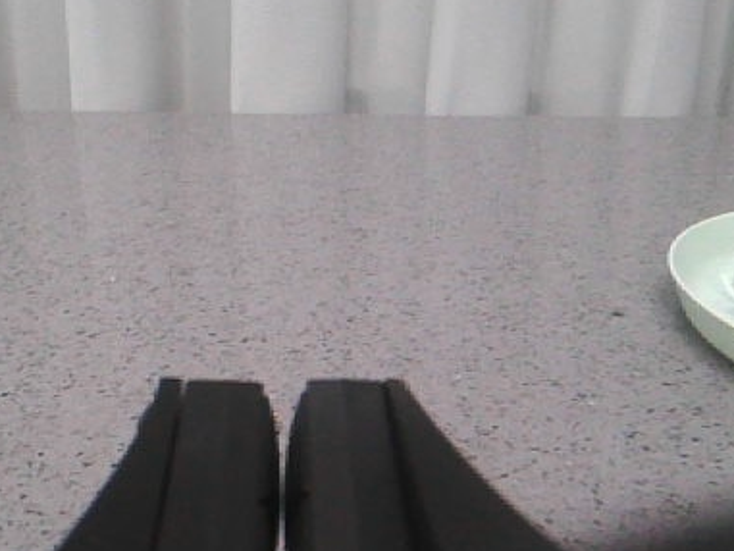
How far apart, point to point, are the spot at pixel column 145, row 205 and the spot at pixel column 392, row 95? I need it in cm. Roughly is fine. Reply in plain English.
The real-world distance between the spot at pixel column 145, row 205 and the spot at pixel column 392, row 95 is approximately 27 centimeters.
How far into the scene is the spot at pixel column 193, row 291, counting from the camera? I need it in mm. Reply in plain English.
From the lens, the spot at pixel column 193, row 291 is about 406 millimeters away.
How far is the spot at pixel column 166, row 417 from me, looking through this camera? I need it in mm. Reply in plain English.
The camera is separated from the spot at pixel column 166, row 417 by 102 millimeters.
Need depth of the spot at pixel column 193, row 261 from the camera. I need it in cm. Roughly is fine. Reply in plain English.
The camera is separated from the spot at pixel column 193, row 261 by 44 centimeters.
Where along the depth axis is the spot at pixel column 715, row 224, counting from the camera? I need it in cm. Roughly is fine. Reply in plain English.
Relative to the camera, the spot at pixel column 715, row 224 sits at a depth of 43 centimeters.
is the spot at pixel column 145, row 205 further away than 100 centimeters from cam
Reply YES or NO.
NO
